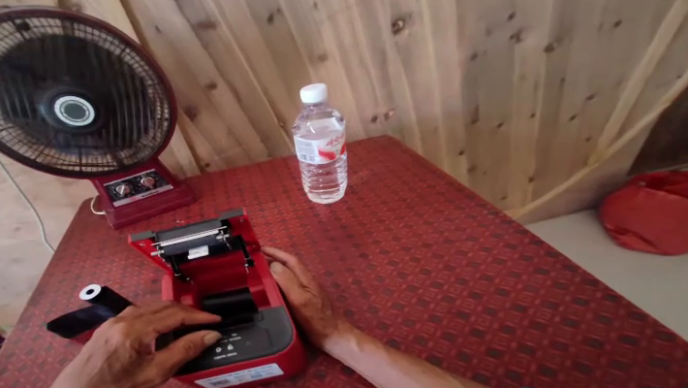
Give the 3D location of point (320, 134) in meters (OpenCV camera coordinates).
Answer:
(-0.034, -0.102, 0.444)

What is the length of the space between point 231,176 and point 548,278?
0.537 meters

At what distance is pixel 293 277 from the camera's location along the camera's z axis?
0.997ft

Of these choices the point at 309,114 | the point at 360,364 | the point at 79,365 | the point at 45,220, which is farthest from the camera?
the point at 45,220

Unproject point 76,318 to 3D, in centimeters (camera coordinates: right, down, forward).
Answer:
(-31.3, 19.3, 27.6)

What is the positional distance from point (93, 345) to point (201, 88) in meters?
0.703

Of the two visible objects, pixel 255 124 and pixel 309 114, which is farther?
pixel 255 124

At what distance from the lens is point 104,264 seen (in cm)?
41.2

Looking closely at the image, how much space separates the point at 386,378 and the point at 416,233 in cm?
26.0

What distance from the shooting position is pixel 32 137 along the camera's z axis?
0.455m

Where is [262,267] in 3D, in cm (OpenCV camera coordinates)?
(-8.1, 10.0, 30.9)

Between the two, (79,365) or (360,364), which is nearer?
(79,365)

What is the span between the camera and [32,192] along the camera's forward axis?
63.1 centimetres

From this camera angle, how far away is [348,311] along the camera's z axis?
1.162 feet

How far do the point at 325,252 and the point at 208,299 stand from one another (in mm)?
187

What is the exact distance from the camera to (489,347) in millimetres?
330

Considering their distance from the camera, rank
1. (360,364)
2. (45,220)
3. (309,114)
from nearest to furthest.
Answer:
(360,364) → (309,114) → (45,220)

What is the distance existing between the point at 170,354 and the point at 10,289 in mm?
1195

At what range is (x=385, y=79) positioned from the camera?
0.860 meters

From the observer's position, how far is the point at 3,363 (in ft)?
0.819

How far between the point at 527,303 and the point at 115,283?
0.521m

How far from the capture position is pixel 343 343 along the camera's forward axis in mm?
274

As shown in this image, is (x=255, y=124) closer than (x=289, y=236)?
No
